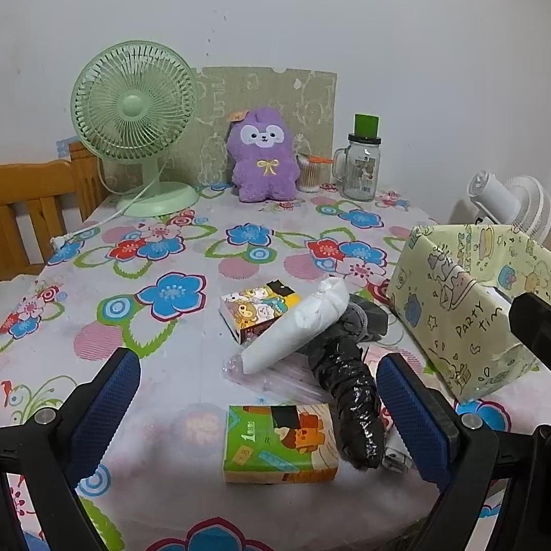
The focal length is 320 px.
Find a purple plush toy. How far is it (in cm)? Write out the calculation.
Location: (264, 156)
Opposite edges: (232, 161), (294, 151)
Span in pixels = √((294 - 232)² + (161 - 151)²) = 63 px
Real span ≈ 12.9 cm
Distance = focal length × real span / span in pixels = 320 × 12.9 / 63 = 65.5 cm
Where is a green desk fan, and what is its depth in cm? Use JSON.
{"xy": [135, 117], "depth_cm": 43.1}
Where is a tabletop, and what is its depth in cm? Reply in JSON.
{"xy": [171, 346], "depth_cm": 28.3}
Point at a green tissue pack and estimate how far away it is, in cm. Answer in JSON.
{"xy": [279, 443], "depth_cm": 17.4}
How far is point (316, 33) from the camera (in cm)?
57.5
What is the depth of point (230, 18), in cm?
54.0
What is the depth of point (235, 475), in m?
0.16
